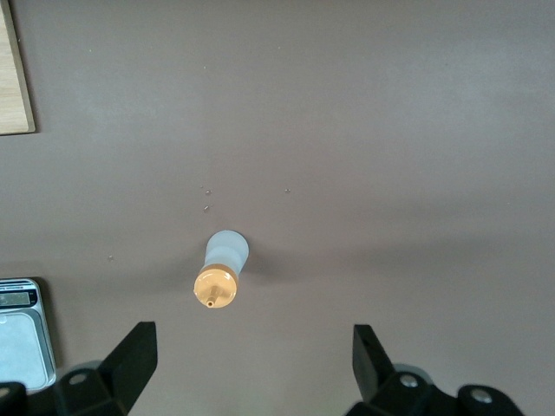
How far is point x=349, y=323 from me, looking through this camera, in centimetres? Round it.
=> Roughly 60 cm.
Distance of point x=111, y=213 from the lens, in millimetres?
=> Roughly 558 mm.
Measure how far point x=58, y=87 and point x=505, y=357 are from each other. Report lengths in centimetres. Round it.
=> Roughly 90 cm.
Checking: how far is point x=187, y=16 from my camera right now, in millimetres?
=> Roughly 502 mm.
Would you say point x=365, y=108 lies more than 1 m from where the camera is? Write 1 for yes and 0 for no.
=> 0
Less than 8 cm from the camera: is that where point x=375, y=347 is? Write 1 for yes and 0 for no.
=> 0
